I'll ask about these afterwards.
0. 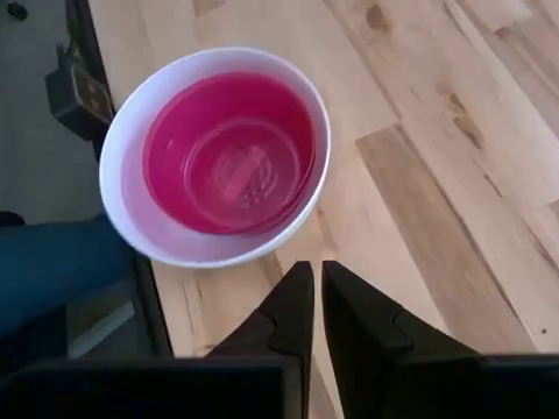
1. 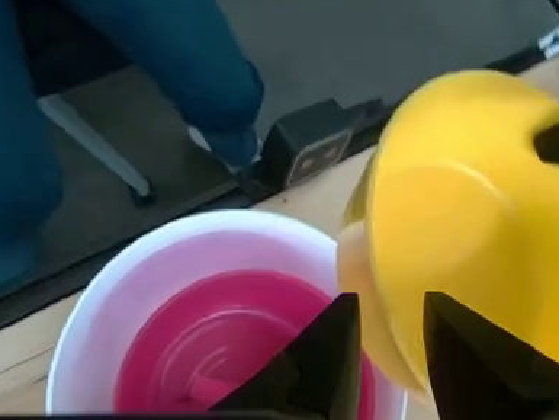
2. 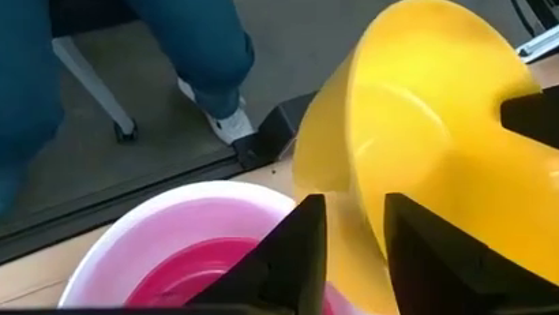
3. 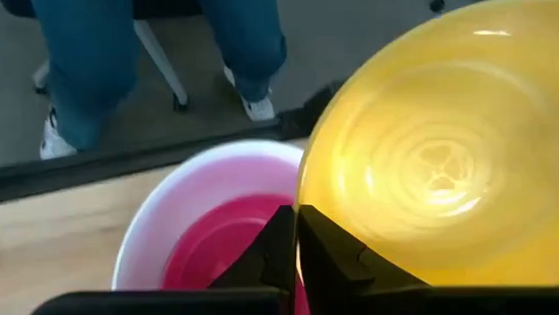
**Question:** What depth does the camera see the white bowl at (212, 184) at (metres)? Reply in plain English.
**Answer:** The picture puts the white bowl at (212, 184) at a depth of 0.192 meters.

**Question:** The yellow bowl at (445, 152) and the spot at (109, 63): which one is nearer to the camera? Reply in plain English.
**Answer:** Depth-wise, of the yellow bowl at (445, 152) and the spot at (109, 63), the nearer is the yellow bowl at (445, 152).

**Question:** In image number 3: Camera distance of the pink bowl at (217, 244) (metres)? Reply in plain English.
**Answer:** The camera sees the pink bowl at (217, 244) at a depth of 0.218 meters.

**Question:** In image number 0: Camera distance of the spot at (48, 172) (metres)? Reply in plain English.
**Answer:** The camera sees the spot at (48, 172) at a depth of 1.474 meters.

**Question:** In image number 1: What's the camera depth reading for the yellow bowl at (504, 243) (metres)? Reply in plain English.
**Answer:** From the lens, the yellow bowl at (504, 243) is about 0.184 meters away.

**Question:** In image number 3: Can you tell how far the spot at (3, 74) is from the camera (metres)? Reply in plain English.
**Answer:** The spot at (3, 74) has a depth from the camera of 0.851 meters.

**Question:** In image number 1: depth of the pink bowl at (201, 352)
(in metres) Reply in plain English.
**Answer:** Along the camera's viewing axis, the pink bowl at (201, 352) is 0.262 meters out.

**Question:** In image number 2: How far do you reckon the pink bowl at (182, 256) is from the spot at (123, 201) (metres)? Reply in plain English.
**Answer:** Taking depth into account, the pink bowl at (182, 256) and the spot at (123, 201) are 0.065 meters apart.

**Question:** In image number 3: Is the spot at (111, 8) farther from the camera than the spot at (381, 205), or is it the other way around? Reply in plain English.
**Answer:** As for the spot at (111, 8) and the spot at (381, 205), the farther away is the spot at (111, 8).

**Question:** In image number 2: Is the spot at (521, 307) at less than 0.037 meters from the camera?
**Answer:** no

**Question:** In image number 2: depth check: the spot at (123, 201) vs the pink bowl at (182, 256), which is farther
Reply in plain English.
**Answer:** Between the spot at (123, 201) and the pink bowl at (182, 256), the object deeper in the scene is the spot at (123, 201).

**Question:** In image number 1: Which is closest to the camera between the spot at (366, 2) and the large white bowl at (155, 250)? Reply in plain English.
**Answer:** Of the spot at (366, 2) and the large white bowl at (155, 250), the shallower in depth is the large white bowl at (155, 250).

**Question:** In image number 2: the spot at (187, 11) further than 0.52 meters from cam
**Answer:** yes

